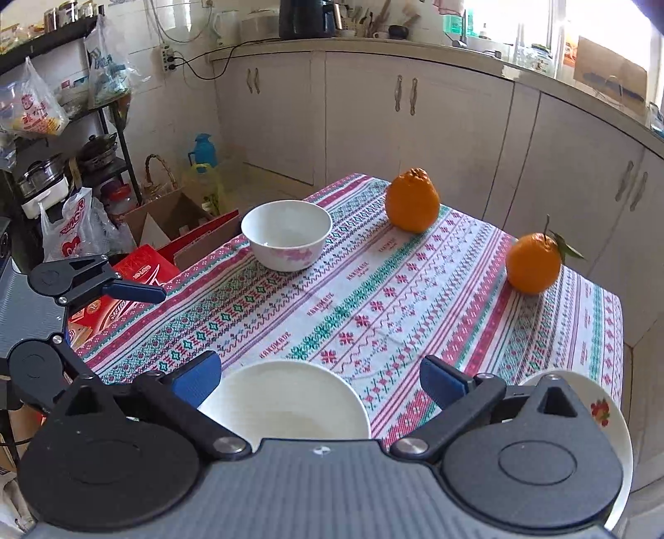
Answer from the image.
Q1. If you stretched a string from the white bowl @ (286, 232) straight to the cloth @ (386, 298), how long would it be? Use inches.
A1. 6.1 inches

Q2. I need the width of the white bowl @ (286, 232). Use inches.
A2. 3.8 inches

